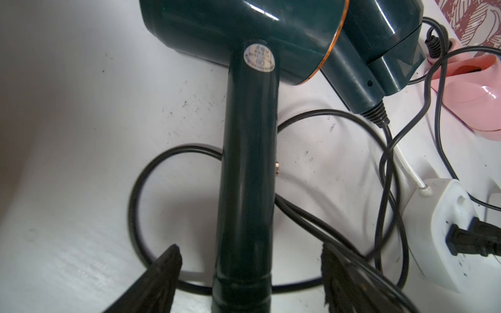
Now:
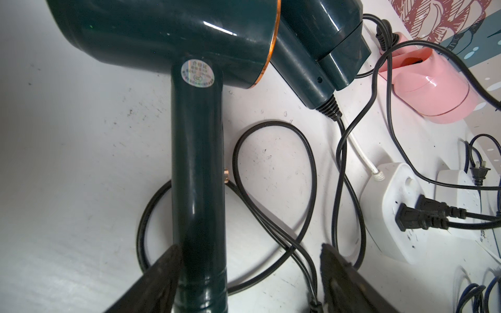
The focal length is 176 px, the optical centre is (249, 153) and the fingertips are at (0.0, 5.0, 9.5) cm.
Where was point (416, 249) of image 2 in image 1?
[467, 277]
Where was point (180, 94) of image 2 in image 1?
[241, 79]
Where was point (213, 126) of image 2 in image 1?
[269, 112]
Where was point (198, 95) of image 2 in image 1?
[258, 80]
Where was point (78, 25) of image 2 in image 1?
[159, 7]
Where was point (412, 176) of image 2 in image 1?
[465, 195]
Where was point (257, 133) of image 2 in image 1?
[300, 133]
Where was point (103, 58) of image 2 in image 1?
[172, 42]
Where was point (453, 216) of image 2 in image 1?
out of view
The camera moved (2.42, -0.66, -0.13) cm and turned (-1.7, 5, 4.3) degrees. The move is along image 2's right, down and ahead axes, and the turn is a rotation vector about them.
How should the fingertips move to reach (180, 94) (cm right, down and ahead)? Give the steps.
Same point in image 1: (241, 79)
Lens distortion: small
Corrected for the turn = (241, 79) rotated by (1.7, -5, -4.3) degrees = (219, 73)
Parallax in x = 219 - 180 = 39 px
Pixels from centre = 219 - 249 = -30 px
Depth = (focal length · move right - pixels from centre · move ahead) / parallax = (176 · 2.42 - (-30) · (-0.13)) / 39 = (425.92 - 3.9) / 39 = 422.02 / 39 = 10.8 cm
Right of the camera ≈ -4.2 cm
Down from the camera ≈ -3.4 cm
From the fingertips = (right, down, depth) - fingertips = (-4.2, -3.4, 10.8) - (0.0, 5.0, 9.5) = (-4.2, -8.4, 1.3) cm
Between the fingers? no
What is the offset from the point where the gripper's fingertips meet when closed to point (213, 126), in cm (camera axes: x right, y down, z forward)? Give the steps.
Same point in image 1: (269, 112)
Lens distortion: small
Corrected for the turn = (269, 112) rotated by (1.7, -5, -4.3) degrees = (250, 106)
Parallax in x = 250 - 213 = 37 px
Pixels from centre = 250 - 249 = 1 px
Depth = (focal length · move right - pixels from centre · move ahead) / parallax = (176 · 2.42 - 1 · (-0.13)) / 37 = (425.92 - (-0.13)) / 37 = 426.05 / 37 = 11.5 cm
Right of the camera ≈ -2.3 cm
Down from the camera ≈ -1.6 cm
From the fingertips = (right, down, depth) - fingertips = (-2.3, -1.6, 11.5) - (0.0, 5.0, 9.5) = (-2.3, -6.6, 2.0) cm
Between the fingers? no
